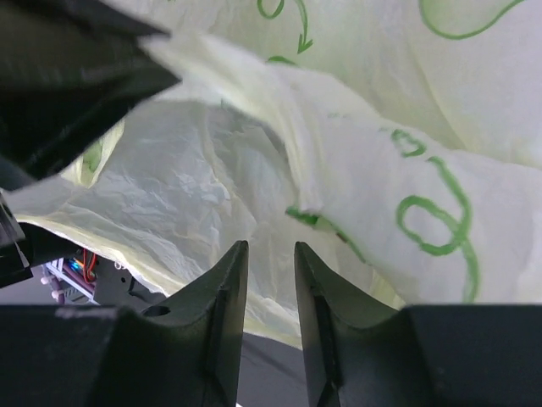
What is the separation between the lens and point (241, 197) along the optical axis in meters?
0.215

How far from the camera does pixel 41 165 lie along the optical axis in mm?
118

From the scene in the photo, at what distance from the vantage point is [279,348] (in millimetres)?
300

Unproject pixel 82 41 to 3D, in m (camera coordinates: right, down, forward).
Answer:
(-0.054, -0.046, 0.092)

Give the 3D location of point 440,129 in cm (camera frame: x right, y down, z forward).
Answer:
(9.0, -4.2, 17.8)

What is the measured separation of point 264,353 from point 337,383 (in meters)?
0.264

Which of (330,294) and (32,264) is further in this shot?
(32,264)

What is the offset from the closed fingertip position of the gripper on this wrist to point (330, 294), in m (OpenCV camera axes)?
(0.016, 0.003, -0.063)

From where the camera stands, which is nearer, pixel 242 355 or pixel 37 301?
pixel 242 355

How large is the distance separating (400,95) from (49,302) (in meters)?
0.473

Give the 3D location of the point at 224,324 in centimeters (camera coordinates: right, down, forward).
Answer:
(-1.3, 3.0, 8.4)

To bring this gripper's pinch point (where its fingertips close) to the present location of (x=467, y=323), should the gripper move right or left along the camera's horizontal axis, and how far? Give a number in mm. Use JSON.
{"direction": "right", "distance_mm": 21}

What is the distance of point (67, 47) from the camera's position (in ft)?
0.286

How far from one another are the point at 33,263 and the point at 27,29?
309 mm

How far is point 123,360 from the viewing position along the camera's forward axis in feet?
0.121

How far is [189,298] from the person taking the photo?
8.5cm

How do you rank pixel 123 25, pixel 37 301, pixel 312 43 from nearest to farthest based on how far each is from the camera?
1. pixel 123 25
2. pixel 312 43
3. pixel 37 301

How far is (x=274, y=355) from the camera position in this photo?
0.303m

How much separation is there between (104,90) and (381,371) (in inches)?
4.96

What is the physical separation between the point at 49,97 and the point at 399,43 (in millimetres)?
171

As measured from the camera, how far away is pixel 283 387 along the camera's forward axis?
0.305m

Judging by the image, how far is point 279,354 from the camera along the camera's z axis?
0.988ft

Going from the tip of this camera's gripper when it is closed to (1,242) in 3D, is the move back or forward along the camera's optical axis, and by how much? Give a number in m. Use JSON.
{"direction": "forward", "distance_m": 0.121}

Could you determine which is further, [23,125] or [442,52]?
[442,52]

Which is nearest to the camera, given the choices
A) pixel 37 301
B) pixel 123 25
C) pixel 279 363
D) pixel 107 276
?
pixel 123 25

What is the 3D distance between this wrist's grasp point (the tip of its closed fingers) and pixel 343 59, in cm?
12.3

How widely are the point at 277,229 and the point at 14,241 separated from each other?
0.237 meters
